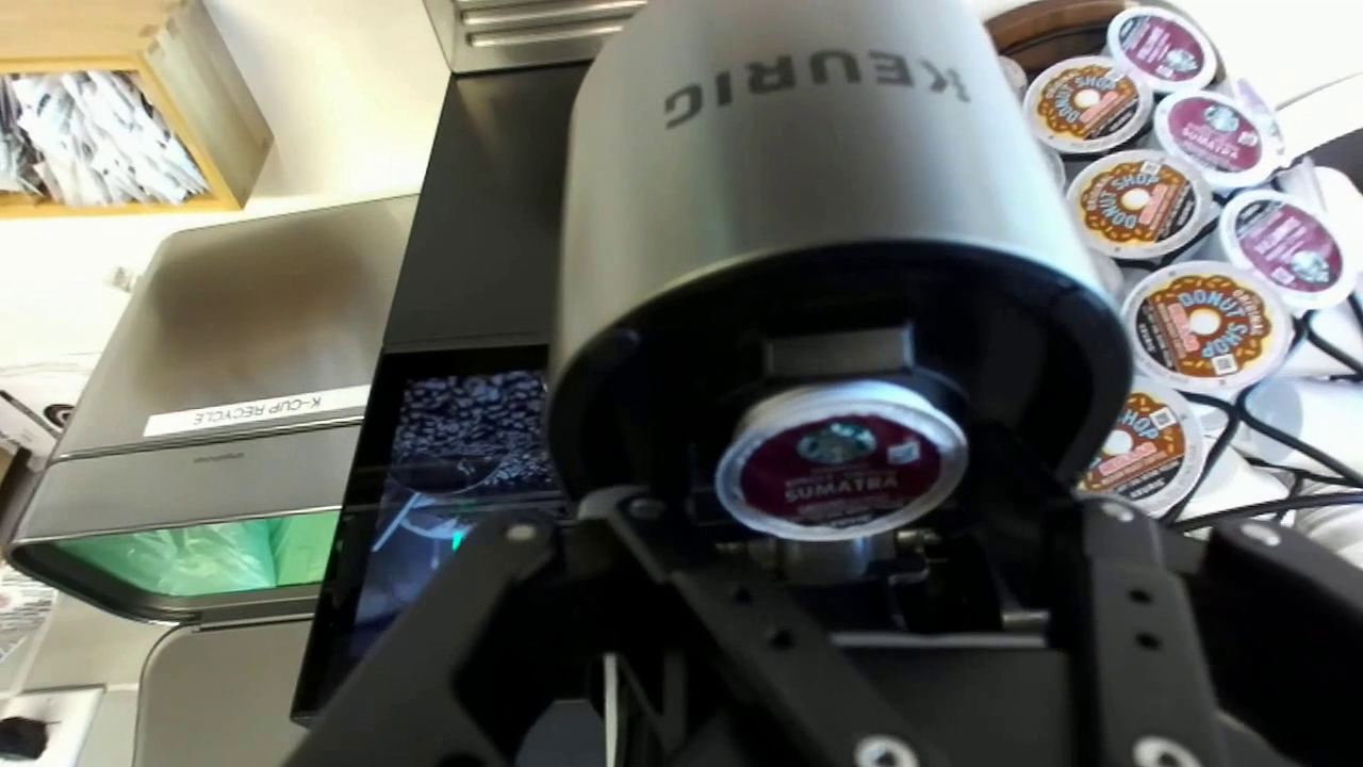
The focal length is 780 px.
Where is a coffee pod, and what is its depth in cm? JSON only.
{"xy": [841, 470], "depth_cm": 15.8}
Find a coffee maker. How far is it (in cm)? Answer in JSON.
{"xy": [831, 160], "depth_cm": 13.0}
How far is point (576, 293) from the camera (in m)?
0.149
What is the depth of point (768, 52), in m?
0.149
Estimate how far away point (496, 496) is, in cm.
23.7
